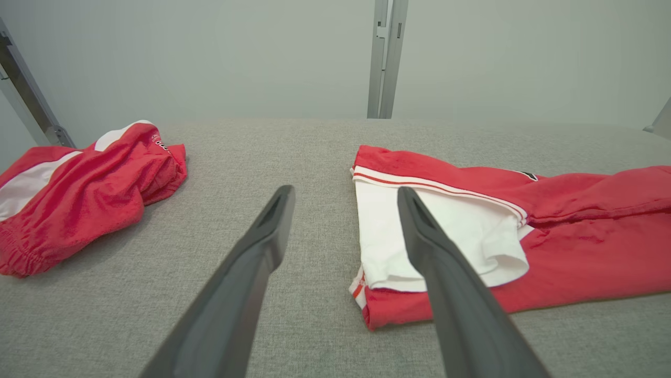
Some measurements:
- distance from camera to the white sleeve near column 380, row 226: 227 millimeters
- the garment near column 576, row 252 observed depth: 211 millimeters
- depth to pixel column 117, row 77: 711 millimeters
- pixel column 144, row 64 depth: 696 millimeters
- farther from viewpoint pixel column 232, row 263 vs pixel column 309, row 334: pixel column 309, row 334
